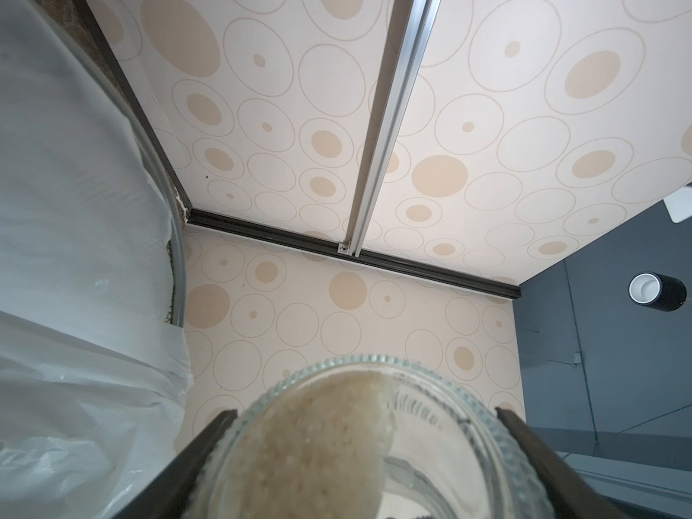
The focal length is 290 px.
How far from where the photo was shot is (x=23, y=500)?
15.2cm

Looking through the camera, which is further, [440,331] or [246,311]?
[440,331]

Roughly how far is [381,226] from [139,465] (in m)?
0.628

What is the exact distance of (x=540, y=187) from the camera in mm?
531

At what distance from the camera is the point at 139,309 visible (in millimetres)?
183

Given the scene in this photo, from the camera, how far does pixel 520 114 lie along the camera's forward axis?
0.426 metres

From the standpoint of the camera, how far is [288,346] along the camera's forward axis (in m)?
0.715

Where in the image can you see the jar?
(438, 431)

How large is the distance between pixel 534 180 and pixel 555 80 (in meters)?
0.183

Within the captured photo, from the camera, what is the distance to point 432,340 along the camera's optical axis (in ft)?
2.544

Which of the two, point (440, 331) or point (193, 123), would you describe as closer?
point (193, 123)

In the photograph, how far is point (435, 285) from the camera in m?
0.853

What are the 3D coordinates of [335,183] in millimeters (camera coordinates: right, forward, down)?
(-21, 633, -154)

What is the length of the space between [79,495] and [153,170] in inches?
6.38

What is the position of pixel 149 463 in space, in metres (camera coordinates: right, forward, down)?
(-0.111, 0.173, 0.109)

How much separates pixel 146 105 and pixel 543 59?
0.635 m

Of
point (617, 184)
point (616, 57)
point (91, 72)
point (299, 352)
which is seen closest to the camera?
point (91, 72)

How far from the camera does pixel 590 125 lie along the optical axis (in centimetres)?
41.7
